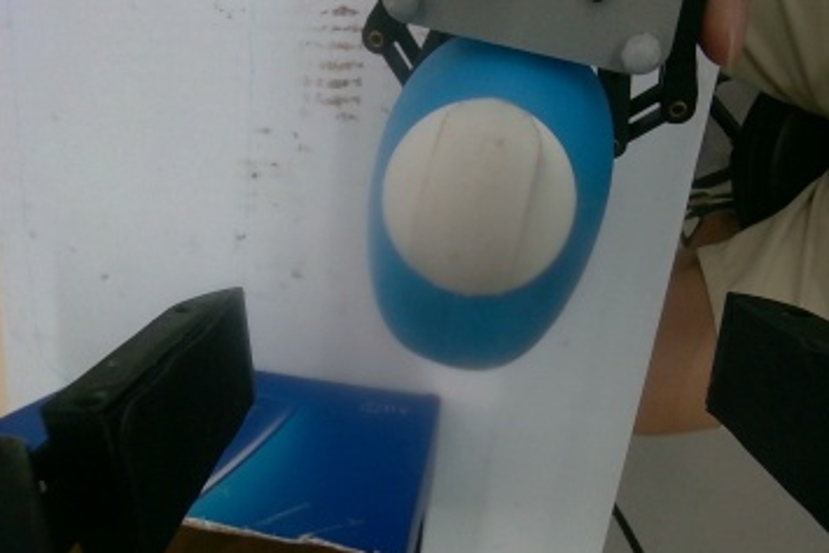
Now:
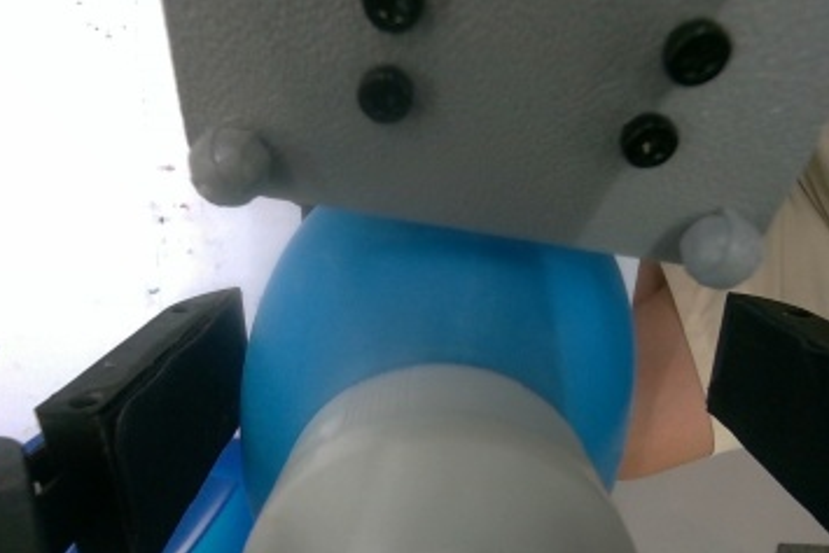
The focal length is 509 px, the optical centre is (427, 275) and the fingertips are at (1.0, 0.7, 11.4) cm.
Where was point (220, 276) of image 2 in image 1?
[299, 228]
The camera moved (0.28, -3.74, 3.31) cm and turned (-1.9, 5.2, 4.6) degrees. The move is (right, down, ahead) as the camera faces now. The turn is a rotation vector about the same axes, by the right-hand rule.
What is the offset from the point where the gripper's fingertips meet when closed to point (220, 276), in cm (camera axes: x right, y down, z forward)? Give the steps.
In image 1: (299, 228)
Lens distortion: small
With the camera's turn undone = (299, 228) rotated by (1.9, -5.2, -4.6) degrees = (244, 222)
Disparity in y = 222 − 276 = -54 px
Pixels from centre = 222 − 275 = -53 px
Depth = (focal length × move down − pixels from centre × move ahead) ÷ disparity = (509 × (-3.74) − (-53) × 3.31) ÷ (-54) = (-1903.66 − (-175.43)) ÷ (-54) = -1728.23 ÷ (-54) = 32.0 cm
Right of the camera = (x − centre x) × depth ÷ focal length = (220 − 427) × 32.0 ÷ 509 = -13.0 cm
Down from the camera = (y − centre y) × depth ÷ focal length = (276 − 275) × 32.0 ÷ 509 = 0.1 cm
Offset = (right, down, depth) − fingertips = (-13.0, 0.1, 32.0) − (1.0, 0.7, 11.4) = (-14.0, -0.6, 20.6) cm
Between the fingers? no
